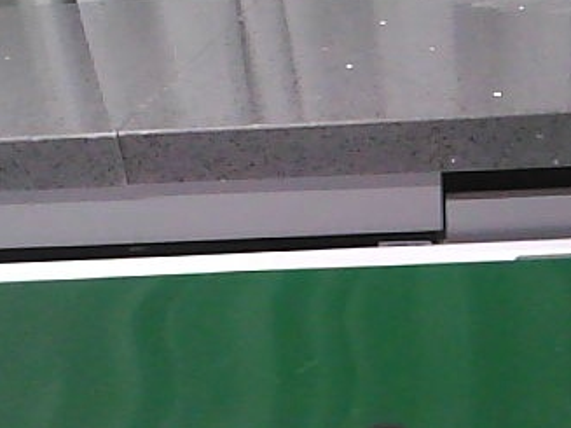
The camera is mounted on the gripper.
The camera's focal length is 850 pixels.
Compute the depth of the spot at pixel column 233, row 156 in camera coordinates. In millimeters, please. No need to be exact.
590 mm
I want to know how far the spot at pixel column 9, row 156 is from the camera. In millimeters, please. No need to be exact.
613 mm
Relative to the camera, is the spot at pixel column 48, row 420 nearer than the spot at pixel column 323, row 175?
yes
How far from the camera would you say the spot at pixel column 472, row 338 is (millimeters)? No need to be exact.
357 mm
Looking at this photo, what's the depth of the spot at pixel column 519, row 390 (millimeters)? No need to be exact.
319 mm
